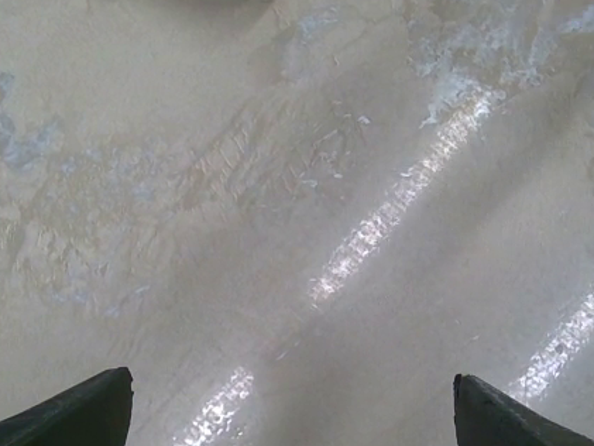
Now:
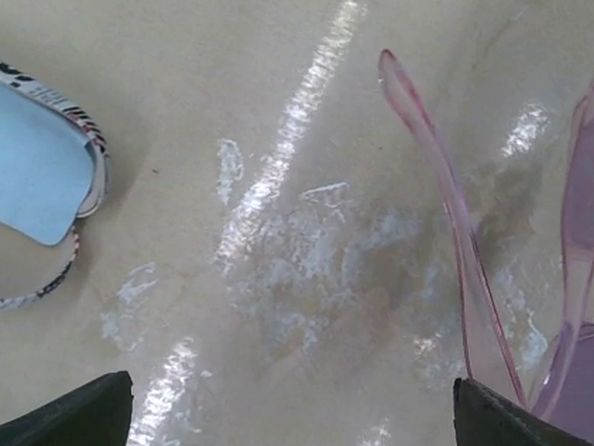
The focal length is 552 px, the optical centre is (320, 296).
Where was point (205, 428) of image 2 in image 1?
[347, 175]
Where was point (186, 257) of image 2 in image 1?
[374, 4]
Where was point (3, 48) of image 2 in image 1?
out of view
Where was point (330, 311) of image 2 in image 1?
[510, 85]
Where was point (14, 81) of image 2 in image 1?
out of view
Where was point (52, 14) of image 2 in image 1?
out of view
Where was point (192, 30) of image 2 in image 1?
out of view
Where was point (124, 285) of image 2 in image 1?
[306, 18]
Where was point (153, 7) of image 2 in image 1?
out of view
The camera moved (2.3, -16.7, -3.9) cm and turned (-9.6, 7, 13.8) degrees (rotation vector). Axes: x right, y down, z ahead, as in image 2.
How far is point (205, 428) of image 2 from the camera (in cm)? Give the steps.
In image 1: (347, 175)
Lens distortion: small
Without the rotation = (347, 175) rotated by (9.6, -7, -13.8) degrees = (237, 78)
Parallax in y = 78 - 428 = -350 px
Pixels from centre = 78 - 296 = -218 px
Depth = (focal length × move down - pixels from centre × move ahead) / parallax = (552 × (-16.7) - (-218) × (-3.9)) / (-350) = (-9218.4 - 850.2) / (-350) = -10068.6 / (-350) = 28.8 cm
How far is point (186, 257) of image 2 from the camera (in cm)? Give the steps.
In image 1: (374, 4)
Lens distortion: small
Without the rotation = (374, 4) rotated by (9.6, -7, -13.8) degrees = (218, -124)
Parallax in y = -124 - 257 = -381 px
Pixels from centre = -124 - 296 = -420 px
Depth = (focal length × move down - pixels from centre × move ahead) / parallax = (552 × (-16.7) - (-420) × (-3.9)) / (-381) = (-9218.4 - 1638) / (-381) = -10856.4 / (-381) = 28.5 cm
